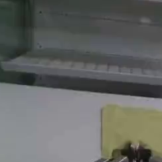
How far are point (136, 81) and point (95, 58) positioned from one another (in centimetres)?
31.9

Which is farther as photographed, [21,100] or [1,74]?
[1,74]

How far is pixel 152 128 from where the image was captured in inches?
16.33

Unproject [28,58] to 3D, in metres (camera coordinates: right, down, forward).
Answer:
(-0.253, -0.113, 1.186)

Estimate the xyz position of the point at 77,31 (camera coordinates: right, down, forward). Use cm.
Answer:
(-0.9, -28.9, 134.0)

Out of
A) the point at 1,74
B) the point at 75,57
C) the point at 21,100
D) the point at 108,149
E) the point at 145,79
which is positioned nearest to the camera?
the point at 108,149

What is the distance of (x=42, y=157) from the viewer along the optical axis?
0.332 m

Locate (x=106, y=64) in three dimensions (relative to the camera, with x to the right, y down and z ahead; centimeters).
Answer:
(13.6, -8.3, 113.8)

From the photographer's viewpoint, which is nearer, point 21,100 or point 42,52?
point 21,100

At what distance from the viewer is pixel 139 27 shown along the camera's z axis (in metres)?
1.276

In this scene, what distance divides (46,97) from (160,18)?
96.7 cm

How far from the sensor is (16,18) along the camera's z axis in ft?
4.020

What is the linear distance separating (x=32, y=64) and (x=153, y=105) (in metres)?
0.704

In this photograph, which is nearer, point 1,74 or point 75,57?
point 1,74

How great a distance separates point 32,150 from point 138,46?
1093mm

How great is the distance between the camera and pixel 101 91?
4.493 feet

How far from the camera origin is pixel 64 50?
1383mm

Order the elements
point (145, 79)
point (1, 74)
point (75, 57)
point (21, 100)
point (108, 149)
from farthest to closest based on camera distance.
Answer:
point (75, 57) > point (1, 74) > point (145, 79) > point (21, 100) > point (108, 149)

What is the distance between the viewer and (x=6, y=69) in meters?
1.097

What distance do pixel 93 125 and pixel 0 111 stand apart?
19.2cm

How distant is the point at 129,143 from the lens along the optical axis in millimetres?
363

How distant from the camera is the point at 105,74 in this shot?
102.5 cm

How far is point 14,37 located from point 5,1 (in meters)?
0.185
